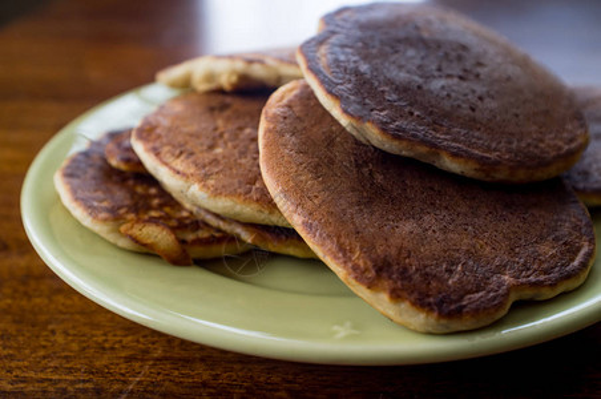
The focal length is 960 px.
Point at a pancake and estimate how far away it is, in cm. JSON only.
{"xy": [419, 222], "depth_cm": 29.1}
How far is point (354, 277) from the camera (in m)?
0.274
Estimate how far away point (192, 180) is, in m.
0.318
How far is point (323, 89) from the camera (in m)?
0.312
